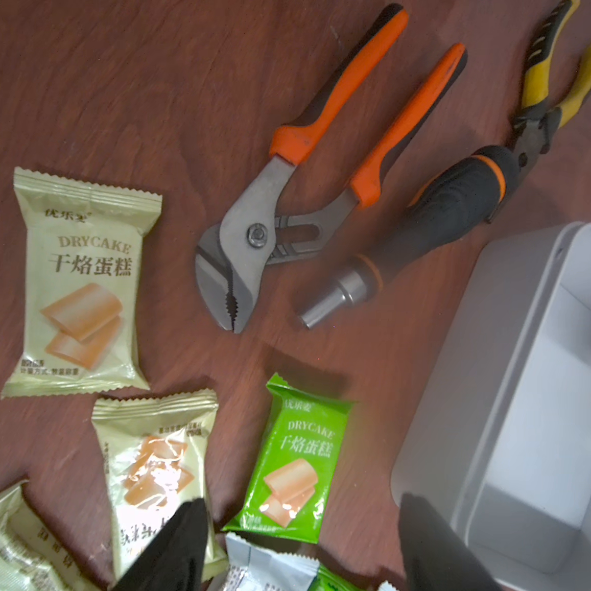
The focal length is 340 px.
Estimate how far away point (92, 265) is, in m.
0.143
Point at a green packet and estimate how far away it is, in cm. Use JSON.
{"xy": [288, 492], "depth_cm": 17.3}
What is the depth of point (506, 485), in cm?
24.0
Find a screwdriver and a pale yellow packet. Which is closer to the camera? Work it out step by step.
Screwdriver: at (458, 201), depth ≈ 18.6 cm
Pale yellow packet: at (90, 224), depth ≈ 14.3 cm
Depths: 14.3 < 18.6
Closer: pale yellow packet
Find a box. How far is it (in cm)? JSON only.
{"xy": [574, 522], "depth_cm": 26.3}
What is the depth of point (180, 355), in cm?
16.9
